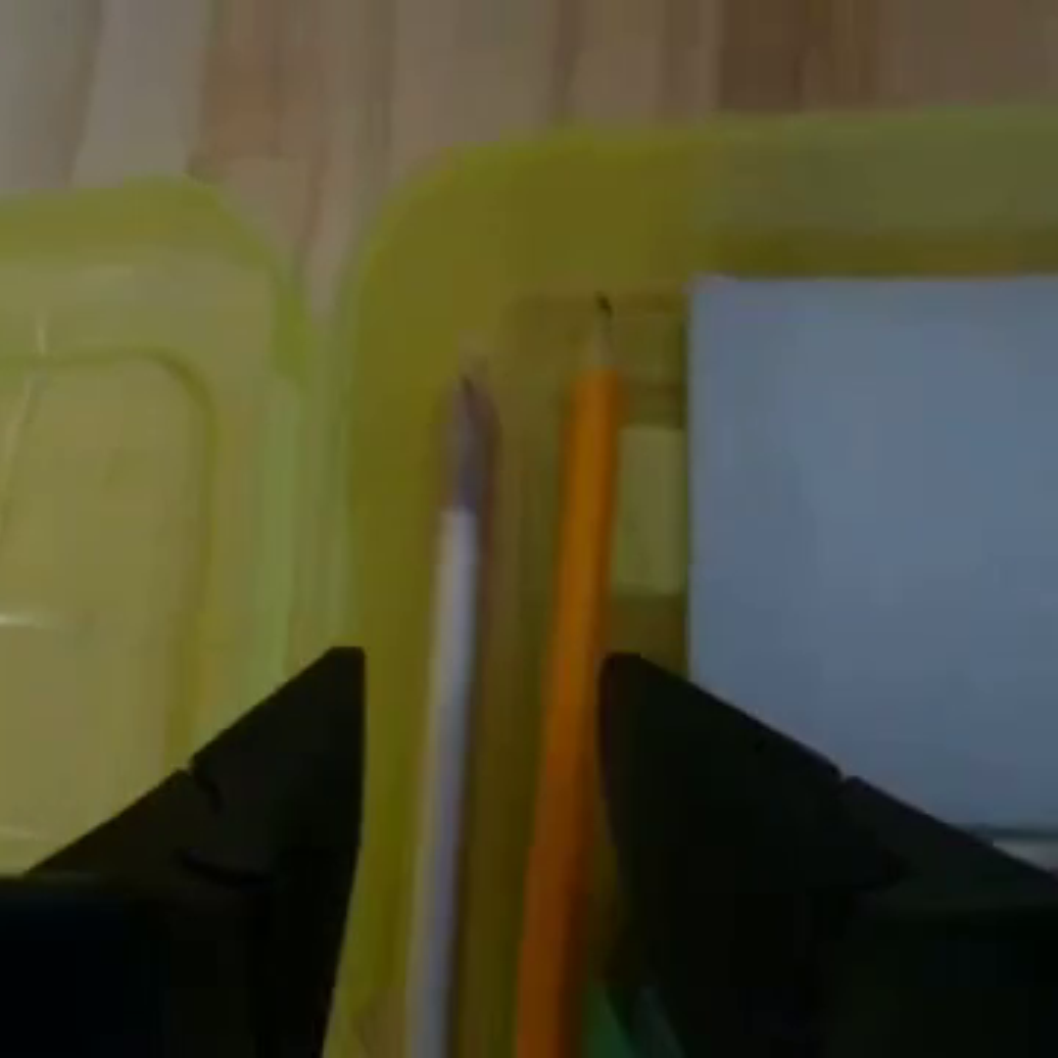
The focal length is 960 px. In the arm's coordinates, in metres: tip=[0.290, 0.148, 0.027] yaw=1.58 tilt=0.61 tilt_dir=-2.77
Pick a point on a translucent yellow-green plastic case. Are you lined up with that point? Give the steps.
Translucent yellow-green plastic case: at (465, 265)
Going straight down, the gripper lands at: (532, 712)
Error right in the picture ≈ -0.009 m
Error up in the picture ≈ 0.072 m
Picture right, in the arm's axes = (cos(yaw), sin(yaw)) = (cos(1.58), sin(1.58)) = (-0.009, 1.000)
Picture up, in the arm's axes = (-sin(yaw), cos(yaw)) = (-1.000, -0.009)
Move = error right * picture right + error up * picture up = -0.009 * (-0.009, 1.000) + 0.072 * (-1.000, -0.009) = (-0.072, -0.010) m
Goal = tip + move = (0.290, 0.148) + (-0.072, -0.010) = (0.218, 0.138) m
Length of the move = sqrt((-0.072)^2 + (-0.010)^2) = 0.073 m
Lined up (within 0.02 m)? 0.073 >= 0.02, so no
